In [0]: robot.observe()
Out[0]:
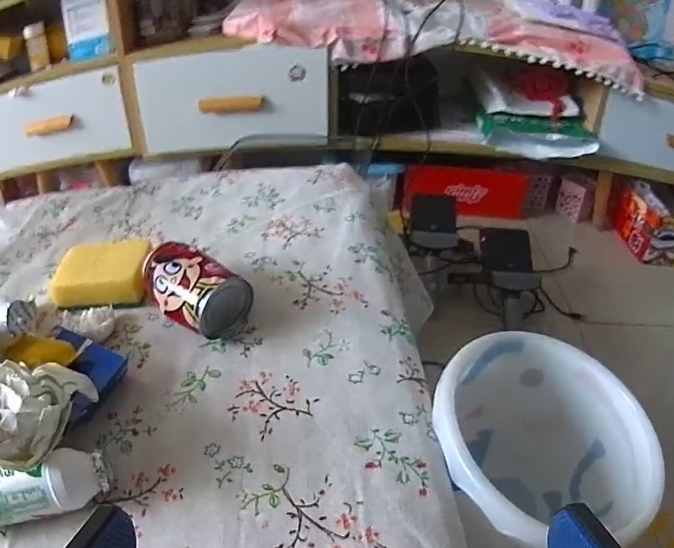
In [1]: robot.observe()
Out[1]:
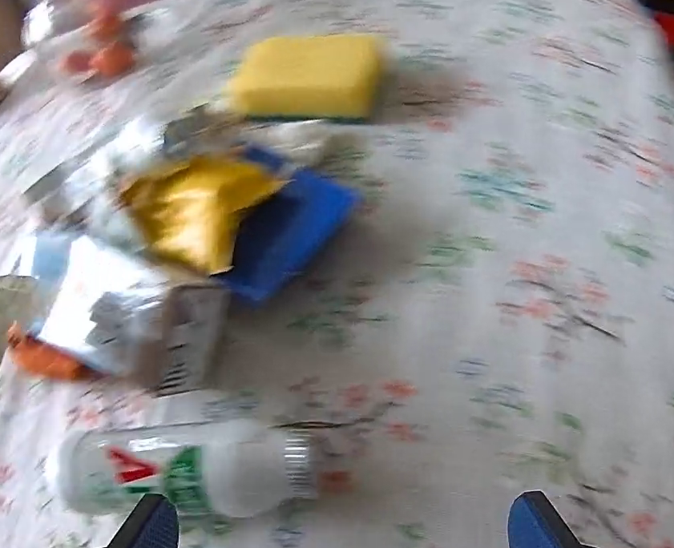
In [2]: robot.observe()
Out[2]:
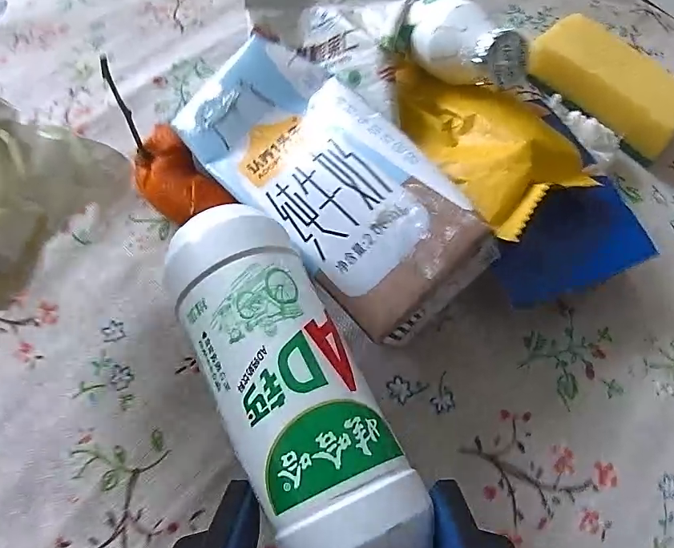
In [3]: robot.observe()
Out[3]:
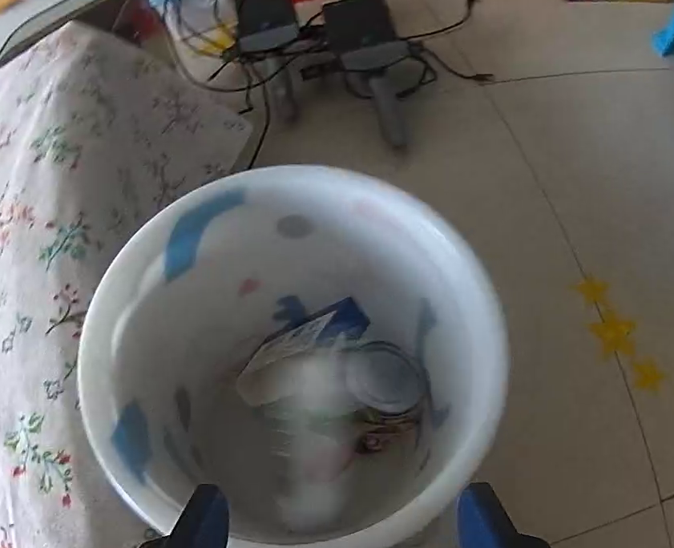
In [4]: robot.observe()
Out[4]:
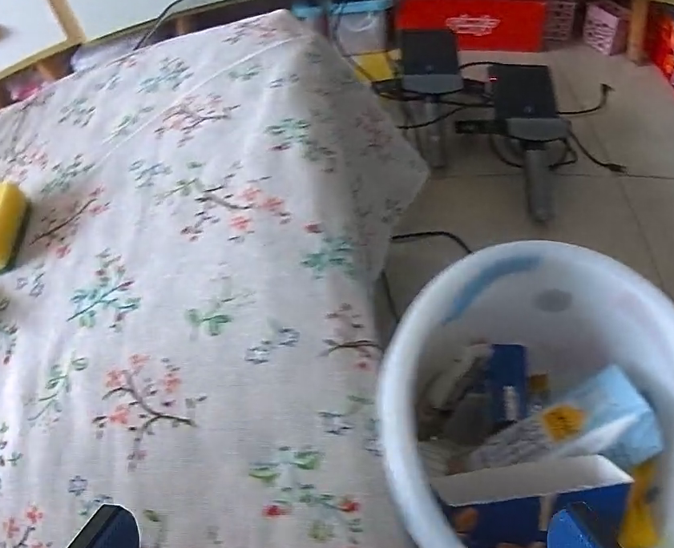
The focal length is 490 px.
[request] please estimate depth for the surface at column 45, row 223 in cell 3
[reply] Close to 25.3 cm.
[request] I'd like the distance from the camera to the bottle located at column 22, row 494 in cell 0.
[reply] Around 22.0 cm.
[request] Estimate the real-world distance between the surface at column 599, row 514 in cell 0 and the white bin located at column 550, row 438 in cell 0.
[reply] roughly 8.9 cm
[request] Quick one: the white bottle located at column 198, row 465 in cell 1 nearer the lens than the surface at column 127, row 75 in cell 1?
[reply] yes
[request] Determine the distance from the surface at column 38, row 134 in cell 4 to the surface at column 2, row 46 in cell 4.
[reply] Around 59.0 cm.
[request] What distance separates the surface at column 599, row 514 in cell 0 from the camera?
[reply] The surface at column 599, row 514 in cell 0 sits about 33.3 cm away.
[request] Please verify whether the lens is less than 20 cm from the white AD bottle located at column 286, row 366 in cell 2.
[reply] yes
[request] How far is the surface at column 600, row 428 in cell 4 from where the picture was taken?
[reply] Roughly 22.2 cm.
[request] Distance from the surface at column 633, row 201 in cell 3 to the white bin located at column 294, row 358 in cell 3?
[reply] About 49.5 cm, straight-line.
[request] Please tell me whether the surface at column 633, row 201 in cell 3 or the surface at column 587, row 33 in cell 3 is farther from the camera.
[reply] the surface at column 587, row 33 in cell 3
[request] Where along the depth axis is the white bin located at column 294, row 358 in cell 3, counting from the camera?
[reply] 32.5 cm.
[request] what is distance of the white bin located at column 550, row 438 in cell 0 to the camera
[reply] The depth is 40.5 cm.
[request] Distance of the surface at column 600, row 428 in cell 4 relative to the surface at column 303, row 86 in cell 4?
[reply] That's roughly 28.1 cm.
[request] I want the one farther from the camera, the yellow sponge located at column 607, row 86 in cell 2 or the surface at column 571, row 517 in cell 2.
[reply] The yellow sponge located at column 607, row 86 in cell 2 is more distant.
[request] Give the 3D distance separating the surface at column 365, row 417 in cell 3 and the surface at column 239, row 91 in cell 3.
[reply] Estimated: 60.7 cm.
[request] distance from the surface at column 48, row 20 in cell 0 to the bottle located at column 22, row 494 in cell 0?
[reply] Around 103.8 cm, point to point.
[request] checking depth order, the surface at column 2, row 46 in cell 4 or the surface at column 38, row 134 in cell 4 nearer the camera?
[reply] The surface at column 38, row 134 in cell 4, it seems.
